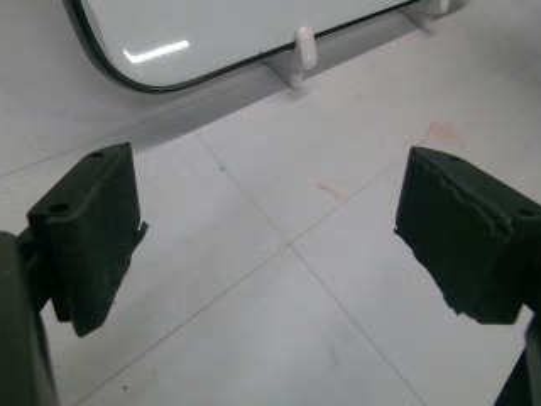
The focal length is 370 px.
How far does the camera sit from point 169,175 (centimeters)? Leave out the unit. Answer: 17.2
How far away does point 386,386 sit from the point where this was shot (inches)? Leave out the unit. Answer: 6.0
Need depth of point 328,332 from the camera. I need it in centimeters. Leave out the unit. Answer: 15.7
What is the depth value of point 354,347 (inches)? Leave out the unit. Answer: 6.2
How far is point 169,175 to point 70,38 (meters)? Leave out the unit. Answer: 0.103
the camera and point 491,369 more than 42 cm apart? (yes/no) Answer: No.
